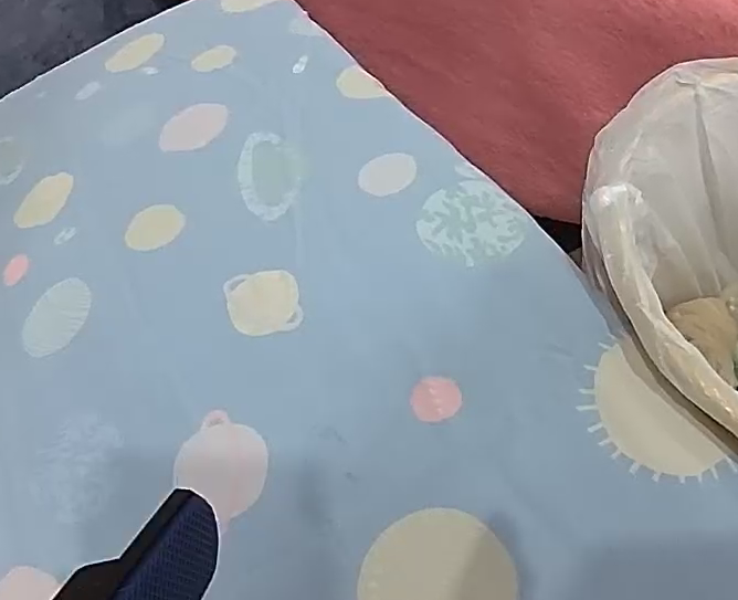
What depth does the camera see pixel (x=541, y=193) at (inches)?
20.0
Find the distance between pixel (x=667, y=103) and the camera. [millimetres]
298
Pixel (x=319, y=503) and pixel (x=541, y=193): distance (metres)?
0.347
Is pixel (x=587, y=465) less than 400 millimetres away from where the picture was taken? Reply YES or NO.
YES
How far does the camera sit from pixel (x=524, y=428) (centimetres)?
23.5
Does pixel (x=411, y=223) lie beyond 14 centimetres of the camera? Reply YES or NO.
YES
